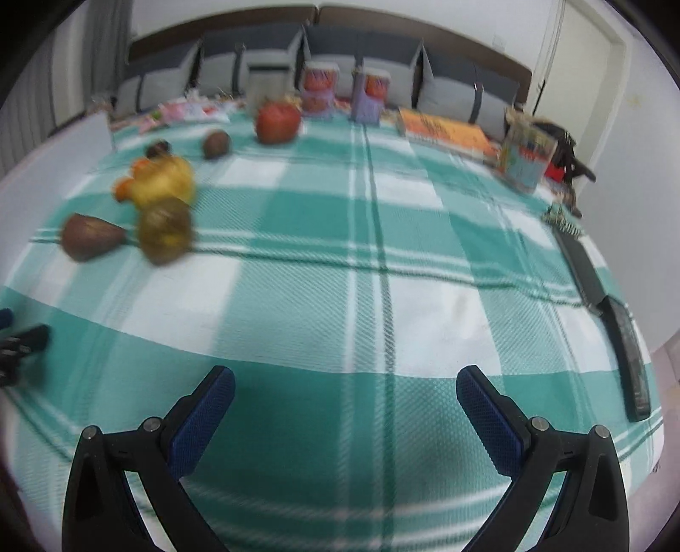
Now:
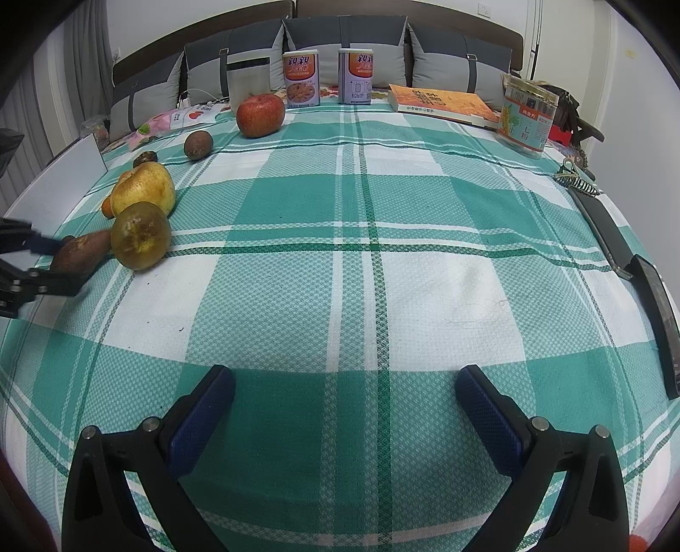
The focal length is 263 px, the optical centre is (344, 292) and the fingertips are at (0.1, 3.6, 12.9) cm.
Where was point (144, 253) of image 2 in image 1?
[169, 246]
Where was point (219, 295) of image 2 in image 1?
[242, 297]
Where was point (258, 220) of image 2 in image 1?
[277, 230]
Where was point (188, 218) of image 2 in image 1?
[208, 218]
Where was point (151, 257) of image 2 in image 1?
[174, 251]
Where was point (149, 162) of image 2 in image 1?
[167, 153]
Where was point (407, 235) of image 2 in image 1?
[410, 262]
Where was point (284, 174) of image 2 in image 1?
[301, 189]
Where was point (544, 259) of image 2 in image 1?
[523, 293]
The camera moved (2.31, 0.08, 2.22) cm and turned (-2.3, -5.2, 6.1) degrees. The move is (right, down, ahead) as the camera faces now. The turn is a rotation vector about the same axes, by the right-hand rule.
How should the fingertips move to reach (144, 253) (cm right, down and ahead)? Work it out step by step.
Match in image 1: (169, 246)
Lens distortion: too large to triangulate
Depth by eye ≈ 13.4 cm
Right of the camera ≈ -13.1 cm
Down from the camera ≈ -2.6 cm
Offset = (right, down, depth) - fingertips = (-13.1, -2.6, 13.4) - (0.1, 3.6, 12.9) = (-13.2, -6.2, 0.5) cm
If I closed now, would that point be between the fingertips? no
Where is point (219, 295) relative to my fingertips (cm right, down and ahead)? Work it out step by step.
Match in image 1: (242, 297)
Lens distortion: too large to triangulate
Depth by eye ≈ 13.7 cm
Right of the camera ≈ -7.1 cm
Down from the camera ≈ 0.2 cm
Offset = (right, down, depth) - fingertips = (-7.1, 0.2, 13.7) - (0.1, 3.6, 12.9) = (-7.2, -3.4, 0.8) cm
If I closed now, would that point be between the fingertips? no
